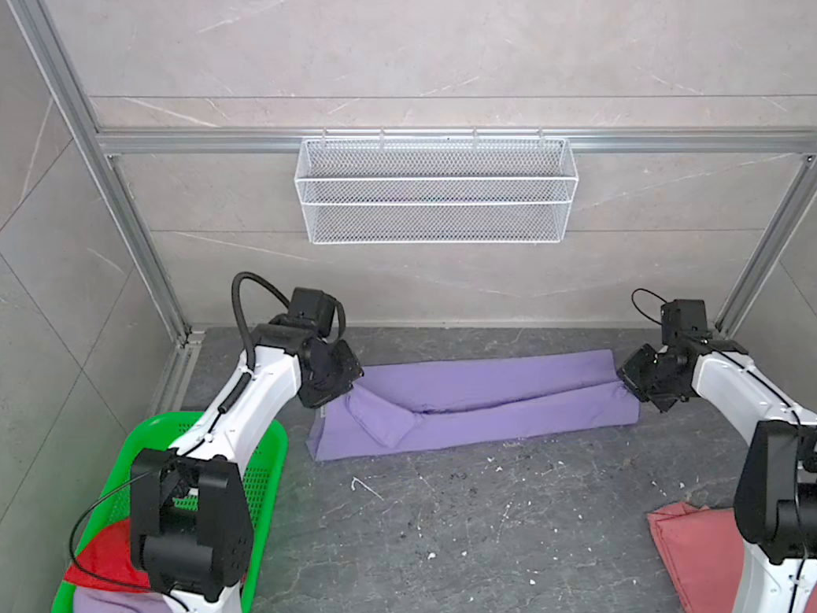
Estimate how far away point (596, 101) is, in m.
0.898
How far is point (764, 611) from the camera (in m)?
0.601
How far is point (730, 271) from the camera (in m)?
1.161
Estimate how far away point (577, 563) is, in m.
0.902
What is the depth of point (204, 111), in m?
0.906
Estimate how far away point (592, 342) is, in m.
1.207
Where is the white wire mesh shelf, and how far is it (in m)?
(523, 196), 0.898 m
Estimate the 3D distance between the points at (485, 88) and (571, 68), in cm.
13.1
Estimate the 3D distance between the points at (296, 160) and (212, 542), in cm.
60.0
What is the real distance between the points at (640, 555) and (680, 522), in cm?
8.4
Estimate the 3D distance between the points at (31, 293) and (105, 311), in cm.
20.1
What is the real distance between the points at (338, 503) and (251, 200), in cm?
56.0
